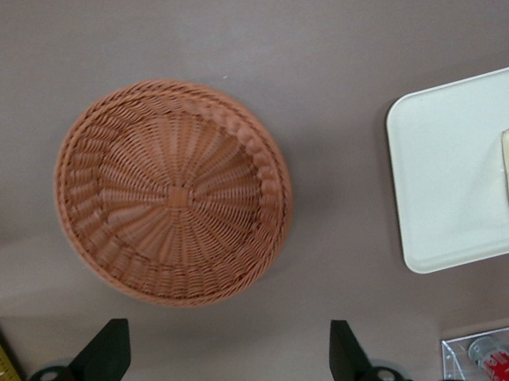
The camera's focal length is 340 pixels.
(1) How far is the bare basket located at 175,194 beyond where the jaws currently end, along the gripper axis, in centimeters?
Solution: Approximately 31.0 cm.
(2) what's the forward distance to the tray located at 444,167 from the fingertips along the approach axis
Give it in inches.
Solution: Approximately 12.7 in.
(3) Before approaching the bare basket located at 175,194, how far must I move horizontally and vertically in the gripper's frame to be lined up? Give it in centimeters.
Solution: 9.7 cm left; 3.1 cm up.
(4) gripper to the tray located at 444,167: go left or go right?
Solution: Right.
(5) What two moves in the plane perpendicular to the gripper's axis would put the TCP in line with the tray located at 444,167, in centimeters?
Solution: 27.4 cm right; 6.7 cm up.
